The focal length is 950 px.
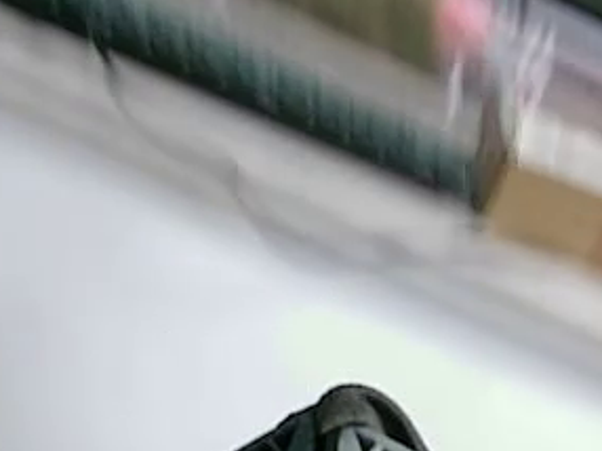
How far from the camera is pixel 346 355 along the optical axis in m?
0.539

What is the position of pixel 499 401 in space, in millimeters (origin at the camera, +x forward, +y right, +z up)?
(538, 114, -101)

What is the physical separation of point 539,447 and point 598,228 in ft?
0.464

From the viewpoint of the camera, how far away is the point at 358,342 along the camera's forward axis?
535 millimetres

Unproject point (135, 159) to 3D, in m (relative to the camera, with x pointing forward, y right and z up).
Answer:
(0.517, -0.087, 0.035)

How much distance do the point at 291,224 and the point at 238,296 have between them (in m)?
0.053

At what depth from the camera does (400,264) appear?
51.6 centimetres

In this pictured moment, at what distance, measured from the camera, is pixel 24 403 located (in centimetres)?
57.9

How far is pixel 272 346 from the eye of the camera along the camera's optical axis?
1.784ft

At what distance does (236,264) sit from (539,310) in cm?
16.8

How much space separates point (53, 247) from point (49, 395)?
9.5 cm

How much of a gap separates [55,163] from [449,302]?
0.225 metres

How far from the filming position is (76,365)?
1.855 ft

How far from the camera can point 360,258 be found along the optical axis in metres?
0.517

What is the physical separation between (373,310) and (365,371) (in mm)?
40

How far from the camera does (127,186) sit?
52.2 cm

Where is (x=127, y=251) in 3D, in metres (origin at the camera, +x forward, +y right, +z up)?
(0.536, -0.096, -0.015)

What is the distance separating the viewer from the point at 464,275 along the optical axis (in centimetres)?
51.6
